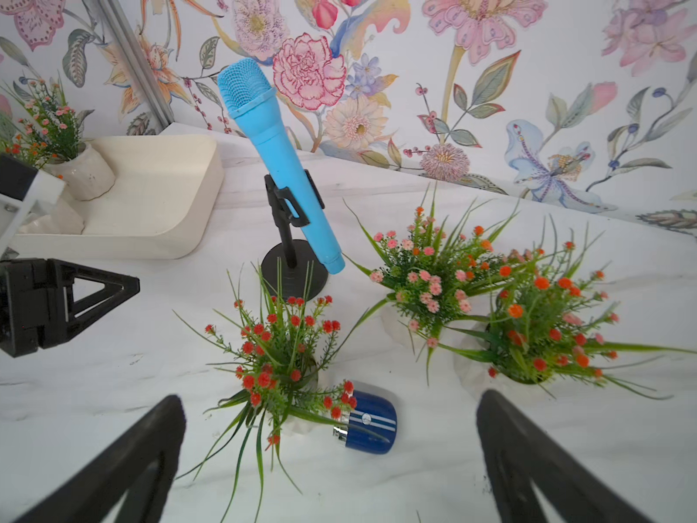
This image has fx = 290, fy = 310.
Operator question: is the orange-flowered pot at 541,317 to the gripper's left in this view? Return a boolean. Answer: False
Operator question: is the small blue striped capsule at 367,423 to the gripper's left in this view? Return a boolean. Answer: False
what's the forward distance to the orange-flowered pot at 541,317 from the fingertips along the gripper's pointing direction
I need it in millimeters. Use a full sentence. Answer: Counting only the direction the gripper points, the orange-flowered pot at 541,317 is ahead of the jaw tips by 142 millimeters.
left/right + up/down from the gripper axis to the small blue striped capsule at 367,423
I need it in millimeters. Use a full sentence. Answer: The in-plane displacement from the gripper axis to the small blue striped capsule at 367,423 amounts to 44 millimeters right and 221 millimeters down.
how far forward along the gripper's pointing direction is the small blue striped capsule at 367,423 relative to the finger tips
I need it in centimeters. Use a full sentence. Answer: Only counting the approach direction, the small blue striped capsule at 367,423 is forward of the fingertip plane by 15.1 centimeters.
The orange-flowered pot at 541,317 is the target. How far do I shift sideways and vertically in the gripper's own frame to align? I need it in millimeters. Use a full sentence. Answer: The sideways and vertical offset from the gripper's axis to the orange-flowered pot at 541,317 is 186 millimeters right and 74 millimeters down.
